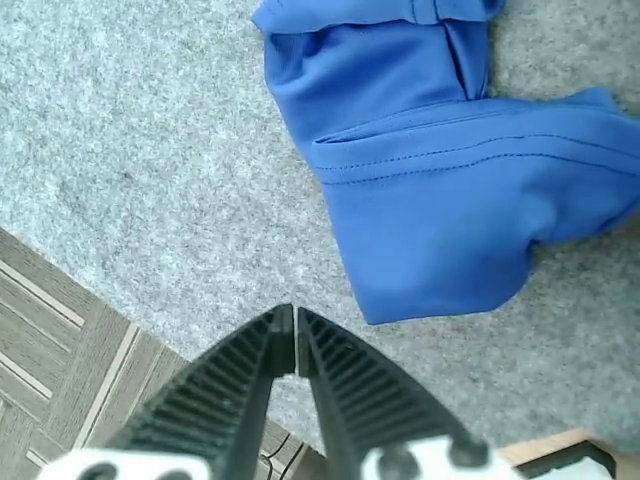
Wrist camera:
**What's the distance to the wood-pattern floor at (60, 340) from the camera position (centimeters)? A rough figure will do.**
Estimated at 114 cm.

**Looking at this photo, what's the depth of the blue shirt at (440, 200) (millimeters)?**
Close to 178 mm.

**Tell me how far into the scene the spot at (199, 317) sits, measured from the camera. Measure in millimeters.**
The camera is 265 mm from the spot at (199, 317).

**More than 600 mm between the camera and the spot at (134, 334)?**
Yes.

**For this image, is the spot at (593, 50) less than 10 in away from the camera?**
Yes.

